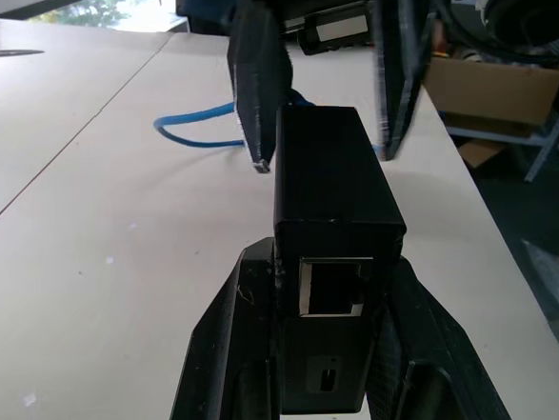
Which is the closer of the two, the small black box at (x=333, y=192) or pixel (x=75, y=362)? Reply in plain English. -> The small black box at (x=333, y=192) sits closer.
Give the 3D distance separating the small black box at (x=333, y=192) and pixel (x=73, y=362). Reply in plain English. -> The distance is about 7.8 inches.
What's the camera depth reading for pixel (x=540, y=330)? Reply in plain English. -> Estimated at 8.9 inches.
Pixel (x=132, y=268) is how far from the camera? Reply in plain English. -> Roughly 9.8 inches.
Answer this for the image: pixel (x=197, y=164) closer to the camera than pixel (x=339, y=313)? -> No.
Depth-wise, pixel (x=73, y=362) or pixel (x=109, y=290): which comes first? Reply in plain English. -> It looks like pixel (x=73, y=362) is nearer.
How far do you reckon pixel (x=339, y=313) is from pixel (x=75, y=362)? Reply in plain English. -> Close to 7.5 inches.
